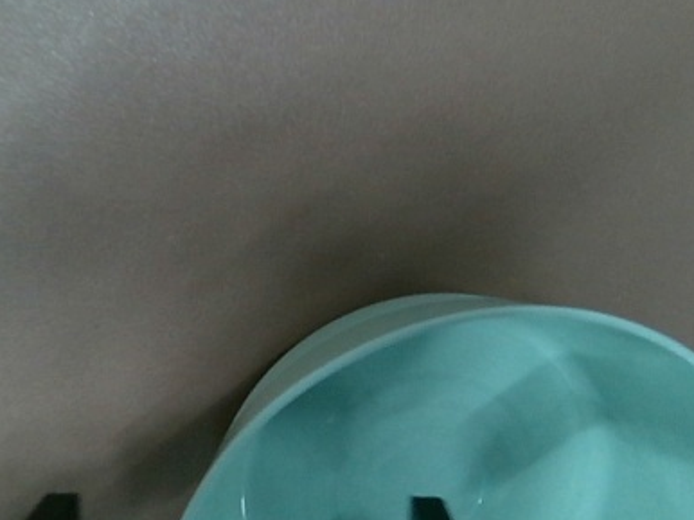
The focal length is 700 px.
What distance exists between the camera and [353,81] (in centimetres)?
14.3

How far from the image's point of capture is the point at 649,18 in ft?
0.50

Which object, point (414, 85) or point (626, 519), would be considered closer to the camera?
point (414, 85)

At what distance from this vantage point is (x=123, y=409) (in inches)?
5.88

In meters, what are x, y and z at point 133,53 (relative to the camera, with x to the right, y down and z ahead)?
(-0.042, -0.040, 0.133)

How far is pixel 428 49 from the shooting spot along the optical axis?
14.4cm

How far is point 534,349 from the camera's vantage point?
16.3 cm

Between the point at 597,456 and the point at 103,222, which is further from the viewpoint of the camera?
the point at 597,456

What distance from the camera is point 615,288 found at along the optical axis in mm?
166

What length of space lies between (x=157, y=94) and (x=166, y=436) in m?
0.07

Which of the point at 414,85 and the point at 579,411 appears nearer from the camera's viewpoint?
the point at 414,85

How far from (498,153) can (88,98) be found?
0.09 meters

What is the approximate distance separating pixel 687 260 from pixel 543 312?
0.06m

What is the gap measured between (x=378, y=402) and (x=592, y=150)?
73mm

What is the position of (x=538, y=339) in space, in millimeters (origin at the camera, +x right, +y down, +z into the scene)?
(43, 18, 160)

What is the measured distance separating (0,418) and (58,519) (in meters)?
0.03

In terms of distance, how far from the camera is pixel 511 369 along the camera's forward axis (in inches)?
6.51

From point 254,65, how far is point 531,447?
111 mm

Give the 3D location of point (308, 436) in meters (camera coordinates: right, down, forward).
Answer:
(-0.009, 0.040, 0.160)

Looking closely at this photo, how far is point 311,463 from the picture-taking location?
162mm

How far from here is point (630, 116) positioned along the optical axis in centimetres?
15.6
